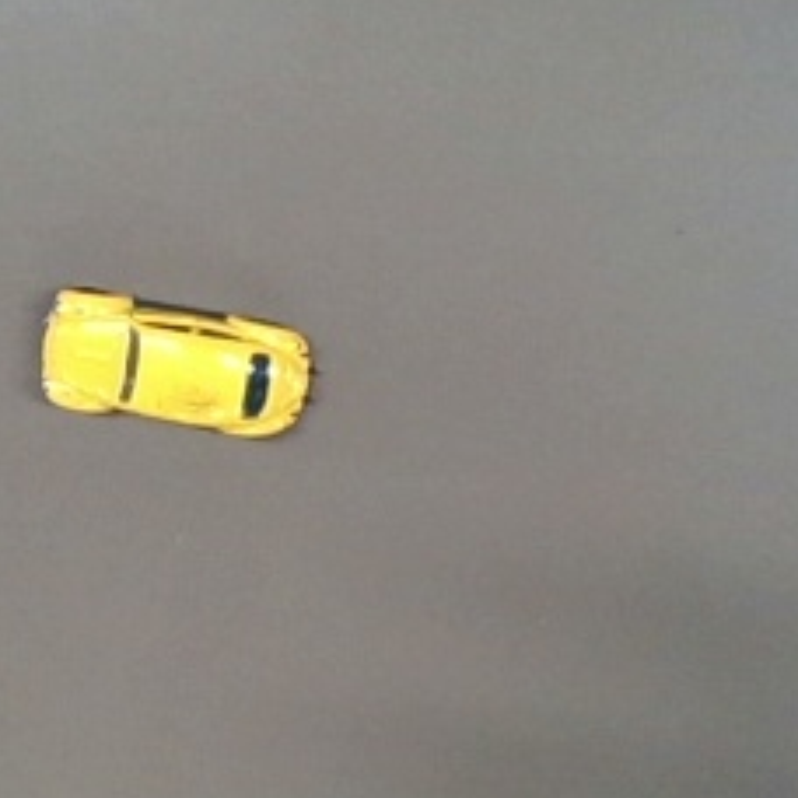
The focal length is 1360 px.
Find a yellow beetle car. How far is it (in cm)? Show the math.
Position in the image: (208, 369)
Edges: (42, 343), (309, 384)
Size in pixels = sqrt((309 - 42)^2 + (384 - 343)^2) = 270 px
Real size ≈ 10.7 cm
Distance from the camera = focal length * real size / size in pixels = 1360 * 10.7 / 270 = 53.9 cm
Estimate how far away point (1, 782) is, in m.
0.600
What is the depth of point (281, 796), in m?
0.598
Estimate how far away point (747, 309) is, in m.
0.551
